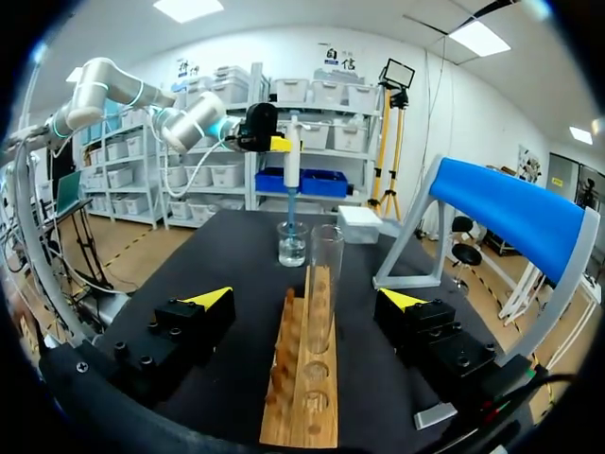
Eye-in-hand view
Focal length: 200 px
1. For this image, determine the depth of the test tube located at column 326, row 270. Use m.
~0.12 m
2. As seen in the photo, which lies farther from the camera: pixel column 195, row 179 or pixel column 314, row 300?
pixel column 195, row 179
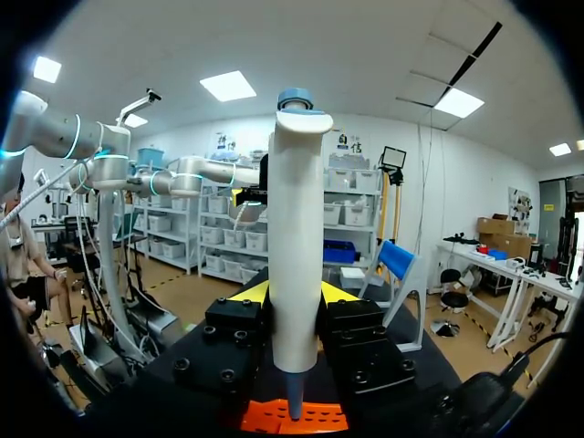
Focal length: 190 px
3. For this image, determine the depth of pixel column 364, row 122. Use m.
~2.59 m
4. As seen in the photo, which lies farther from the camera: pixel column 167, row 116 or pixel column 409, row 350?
pixel column 167, row 116
